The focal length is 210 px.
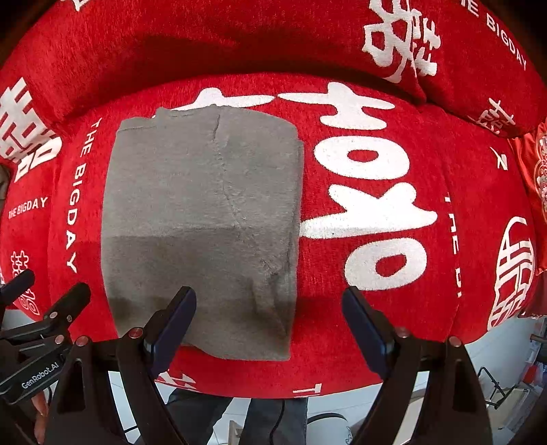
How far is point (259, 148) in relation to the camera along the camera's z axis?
198mm

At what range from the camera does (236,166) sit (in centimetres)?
19.2

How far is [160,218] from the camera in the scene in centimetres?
18.4

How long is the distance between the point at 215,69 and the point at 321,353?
435 mm

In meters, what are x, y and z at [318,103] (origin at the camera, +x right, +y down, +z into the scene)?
(0.070, -0.184, 0.255)

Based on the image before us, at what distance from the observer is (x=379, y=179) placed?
0.762 ft

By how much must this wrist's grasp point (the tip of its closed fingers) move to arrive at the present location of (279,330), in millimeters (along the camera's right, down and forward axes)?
(7, 50, 44)

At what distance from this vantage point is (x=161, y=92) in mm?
271

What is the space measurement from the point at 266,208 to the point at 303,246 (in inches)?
2.58

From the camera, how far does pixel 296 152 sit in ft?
0.676

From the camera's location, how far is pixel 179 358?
0.736 ft

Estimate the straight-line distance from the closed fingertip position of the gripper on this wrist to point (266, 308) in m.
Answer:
0.057

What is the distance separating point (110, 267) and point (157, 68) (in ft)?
1.002

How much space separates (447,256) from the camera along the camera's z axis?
220 millimetres

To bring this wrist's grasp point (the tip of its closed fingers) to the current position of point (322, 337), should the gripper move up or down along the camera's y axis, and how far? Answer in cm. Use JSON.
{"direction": "down", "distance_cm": 8.3}

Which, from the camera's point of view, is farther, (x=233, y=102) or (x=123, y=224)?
(x=233, y=102)

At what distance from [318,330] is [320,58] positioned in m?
0.369

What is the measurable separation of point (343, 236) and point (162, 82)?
0.383m

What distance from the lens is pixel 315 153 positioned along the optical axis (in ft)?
0.782

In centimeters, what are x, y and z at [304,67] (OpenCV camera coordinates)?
(5.5, -25.9, 25.2)

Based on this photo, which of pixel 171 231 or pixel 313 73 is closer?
pixel 171 231

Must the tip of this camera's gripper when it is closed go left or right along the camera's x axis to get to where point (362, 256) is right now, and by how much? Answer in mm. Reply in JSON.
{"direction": "right", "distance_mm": 103}

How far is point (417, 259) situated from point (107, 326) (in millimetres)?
447

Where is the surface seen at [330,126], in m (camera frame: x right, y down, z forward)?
(0.080, -0.141, 0.247)

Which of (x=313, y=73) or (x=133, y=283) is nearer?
(x=133, y=283)
